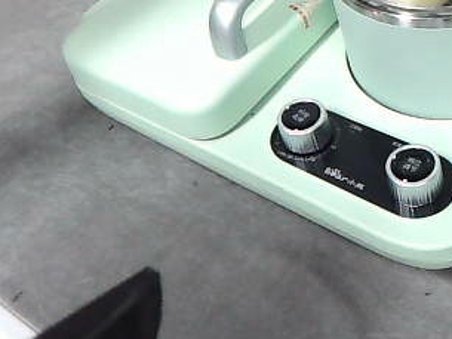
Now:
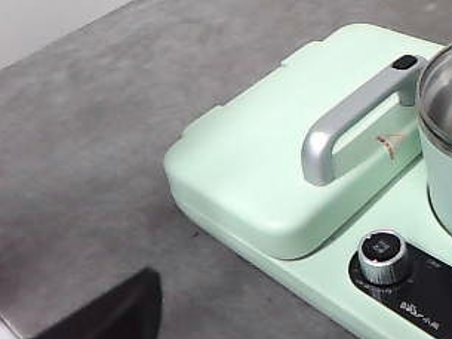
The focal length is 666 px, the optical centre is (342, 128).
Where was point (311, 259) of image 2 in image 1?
[232, 136]
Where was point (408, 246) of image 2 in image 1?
[329, 113]
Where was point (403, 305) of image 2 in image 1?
[328, 171]
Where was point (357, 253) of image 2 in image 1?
[278, 125]
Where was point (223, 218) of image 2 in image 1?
[133, 104]
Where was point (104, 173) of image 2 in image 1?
[5, 74]
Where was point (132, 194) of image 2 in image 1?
[38, 93]
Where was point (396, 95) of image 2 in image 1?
out of view
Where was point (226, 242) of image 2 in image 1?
[142, 129]
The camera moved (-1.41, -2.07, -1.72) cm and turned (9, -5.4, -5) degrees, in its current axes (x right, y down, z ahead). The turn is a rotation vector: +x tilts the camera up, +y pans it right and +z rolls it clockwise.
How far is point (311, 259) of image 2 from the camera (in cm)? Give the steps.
Match in image 1: (232, 136)
Lens distortion: small
Corrected for the turn = (232, 136) rotated by (-9, 5.4, 5) degrees = (290, 234)
Parallax in y = 234 - 259 = -25 px
Pixels from centre = 234 - 128 = 106 px
Depth = (focal length * move down - pixels from centre * move ahead) / parallax = (666 * (-2.07) - 106 * (-1.72)) / (-25) = (-1378.62 - (-182.32)) / (-25) = -1196.3 / (-25) = 47.9 cm
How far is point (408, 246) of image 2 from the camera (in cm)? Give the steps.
Match in image 1: (329, 113)
Lens distortion: small
Corrected for the turn = (329, 113) rotated by (-9, 5.4, 5) degrees = (389, 220)
Parallax in y = 220 - 246 = -26 px
Pixels from centre = 220 - 128 = 92 px
Depth = (focal length * move down - pixels from centre * move ahead) / parallax = (666 * (-2.07) - 92 * (-1.72)) / (-26) = (-1378.62 - (-158.24)) / (-26) = -1220.38 / (-26) = 46.9 cm
